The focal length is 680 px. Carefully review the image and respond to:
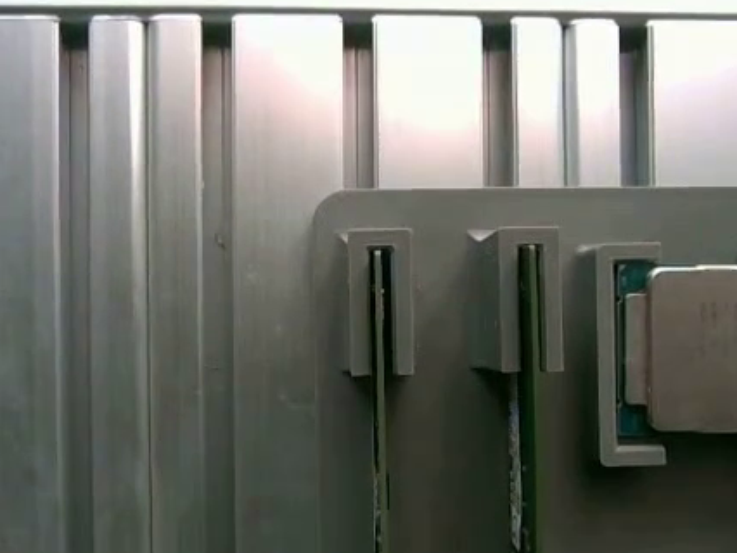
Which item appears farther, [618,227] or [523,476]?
[618,227]

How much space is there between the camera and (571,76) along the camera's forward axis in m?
0.203

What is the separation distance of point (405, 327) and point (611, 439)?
6.3 cm

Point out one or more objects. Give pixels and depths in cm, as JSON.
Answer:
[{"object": "ram", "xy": [379, 434], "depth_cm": 15.9}]

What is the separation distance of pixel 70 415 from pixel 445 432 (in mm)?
104

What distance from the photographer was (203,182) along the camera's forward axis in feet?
0.637

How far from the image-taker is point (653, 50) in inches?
8.04

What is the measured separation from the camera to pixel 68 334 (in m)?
0.187

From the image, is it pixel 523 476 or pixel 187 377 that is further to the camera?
pixel 187 377

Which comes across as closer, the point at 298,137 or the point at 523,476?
the point at 523,476

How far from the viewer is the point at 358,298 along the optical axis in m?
0.164

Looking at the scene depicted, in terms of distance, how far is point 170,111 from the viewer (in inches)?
7.66

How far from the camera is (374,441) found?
6.65 inches

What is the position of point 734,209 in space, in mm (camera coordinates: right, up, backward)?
(103, 19, -195)

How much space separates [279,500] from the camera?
0.184m

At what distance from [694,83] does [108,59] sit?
0.168 meters

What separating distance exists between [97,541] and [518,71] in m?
0.178

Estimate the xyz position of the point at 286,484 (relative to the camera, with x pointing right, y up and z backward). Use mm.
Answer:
(-23, -58, -184)
